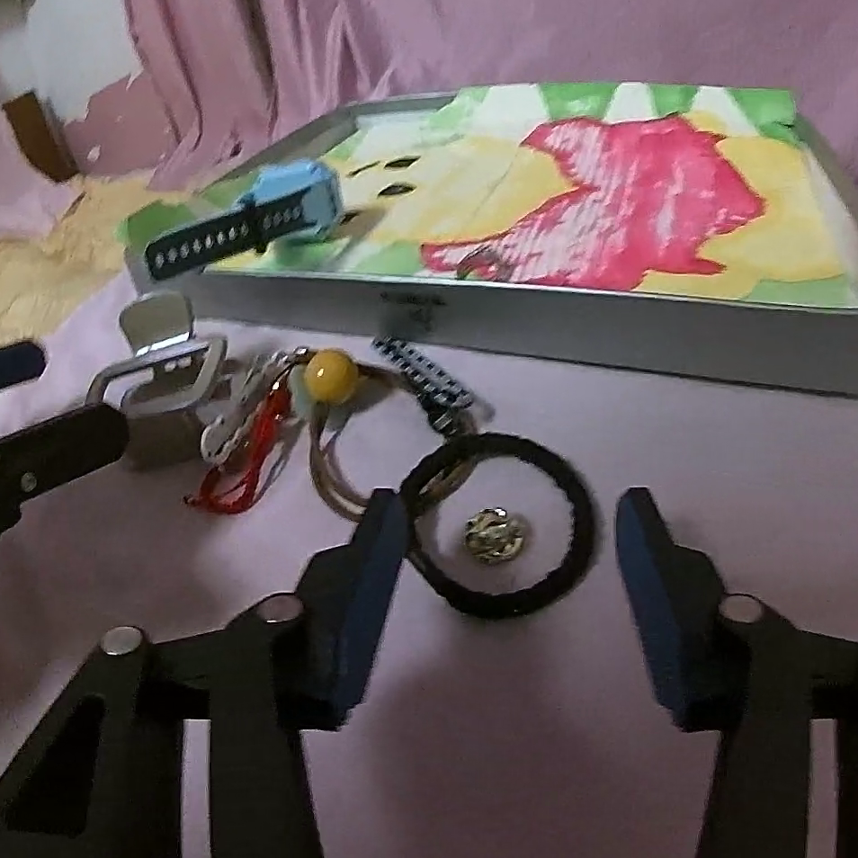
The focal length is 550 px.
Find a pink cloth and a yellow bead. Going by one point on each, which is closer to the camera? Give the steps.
Pink cloth: pixel (542, 800), depth ≈ 9.1 cm
Yellow bead: pixel (332, 378), depth ≈ 17.1 cm
Compare the depths: 9.1 < 17.1
Answer: pink cloth
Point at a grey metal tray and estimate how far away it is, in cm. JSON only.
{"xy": [822, 350], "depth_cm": 15.2}
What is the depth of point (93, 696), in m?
0.050
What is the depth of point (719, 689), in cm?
6.3
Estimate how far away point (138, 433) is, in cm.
16.3
